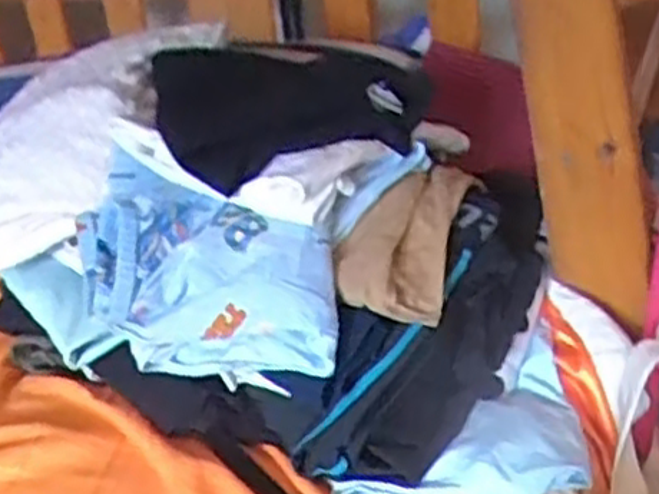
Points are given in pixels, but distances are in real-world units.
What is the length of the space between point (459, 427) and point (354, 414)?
3.03 inches

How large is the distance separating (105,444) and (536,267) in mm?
334

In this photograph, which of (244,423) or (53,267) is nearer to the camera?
(244,423)

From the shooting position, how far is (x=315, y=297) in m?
0.564

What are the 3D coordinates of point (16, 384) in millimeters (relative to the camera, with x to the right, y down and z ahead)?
(-256, 112, 746)

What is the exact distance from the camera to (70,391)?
27.70 inches

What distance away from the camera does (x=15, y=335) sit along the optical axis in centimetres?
79.6

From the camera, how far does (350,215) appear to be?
24.20 inches

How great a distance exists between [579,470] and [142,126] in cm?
36.5

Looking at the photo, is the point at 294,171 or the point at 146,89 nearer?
the point at 294,171

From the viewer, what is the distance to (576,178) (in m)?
0.634

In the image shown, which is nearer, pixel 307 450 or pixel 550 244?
pixel 307 450

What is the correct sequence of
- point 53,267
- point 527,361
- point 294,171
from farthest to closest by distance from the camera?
point 53,267
point 527,361
point 294,171

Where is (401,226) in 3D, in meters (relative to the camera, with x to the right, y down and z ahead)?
(0.047, -0.013, 0.604)

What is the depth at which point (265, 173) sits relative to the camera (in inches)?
23.40

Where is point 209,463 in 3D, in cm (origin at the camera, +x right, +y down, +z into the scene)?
(-7.9, 14.2, 60.3)

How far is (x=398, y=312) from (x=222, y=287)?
0.368 feet

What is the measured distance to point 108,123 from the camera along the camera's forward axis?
25.66 inches

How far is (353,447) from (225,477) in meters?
0.085

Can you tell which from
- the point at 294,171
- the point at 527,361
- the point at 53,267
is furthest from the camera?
the point at 53,267

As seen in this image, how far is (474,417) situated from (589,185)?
18.2 cm

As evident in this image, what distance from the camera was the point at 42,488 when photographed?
631 millimetres

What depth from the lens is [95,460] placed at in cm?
64.2
